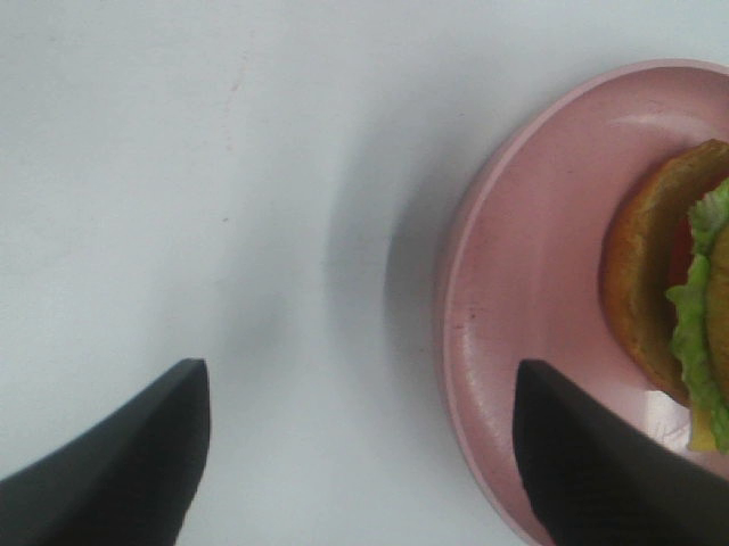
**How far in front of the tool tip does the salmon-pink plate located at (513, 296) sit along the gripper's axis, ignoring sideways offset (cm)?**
10.7 cm

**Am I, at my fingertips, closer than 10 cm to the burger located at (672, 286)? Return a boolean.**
False

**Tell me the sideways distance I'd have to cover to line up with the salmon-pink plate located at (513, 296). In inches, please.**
2.4 in right

